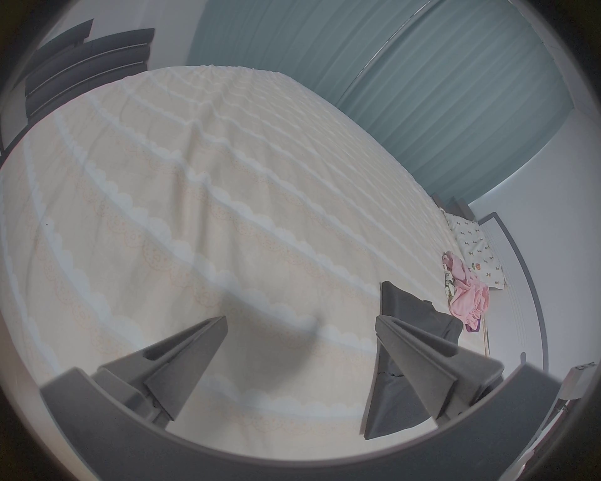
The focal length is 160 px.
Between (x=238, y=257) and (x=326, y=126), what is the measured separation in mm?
556

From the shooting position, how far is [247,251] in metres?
0.151

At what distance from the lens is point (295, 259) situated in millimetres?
175

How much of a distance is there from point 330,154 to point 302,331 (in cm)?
37.9

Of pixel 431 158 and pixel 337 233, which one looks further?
pixel 431 158

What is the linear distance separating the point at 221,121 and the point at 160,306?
283 millimetres

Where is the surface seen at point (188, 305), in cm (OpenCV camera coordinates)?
(-8.4, 4.9, 10.3)

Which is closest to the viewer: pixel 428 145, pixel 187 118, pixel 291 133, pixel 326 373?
pixel 326 373

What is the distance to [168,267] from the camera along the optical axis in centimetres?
10.6

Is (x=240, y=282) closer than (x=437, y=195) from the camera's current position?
Yes

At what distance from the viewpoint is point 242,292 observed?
131mm

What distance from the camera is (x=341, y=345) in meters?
0.152

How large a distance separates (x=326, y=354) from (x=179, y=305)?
13.8 centimetres

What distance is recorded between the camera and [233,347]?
10.6cm

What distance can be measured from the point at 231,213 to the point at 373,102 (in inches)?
58.18

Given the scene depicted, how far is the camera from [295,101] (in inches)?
19.37

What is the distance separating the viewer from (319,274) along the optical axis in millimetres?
182

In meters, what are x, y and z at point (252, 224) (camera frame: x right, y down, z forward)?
(-0.050, -0.017, 0.168)

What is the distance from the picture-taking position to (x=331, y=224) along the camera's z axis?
235 millimetres

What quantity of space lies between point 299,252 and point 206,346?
0.131 meters

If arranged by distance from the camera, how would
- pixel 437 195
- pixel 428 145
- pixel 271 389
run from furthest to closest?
pixel 437 195 → pixel 428 145 → pixel 271 389

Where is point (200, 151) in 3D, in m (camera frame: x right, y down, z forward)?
(-0.126, -0.114, 0.171)

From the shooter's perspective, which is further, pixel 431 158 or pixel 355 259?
pixel 431 158
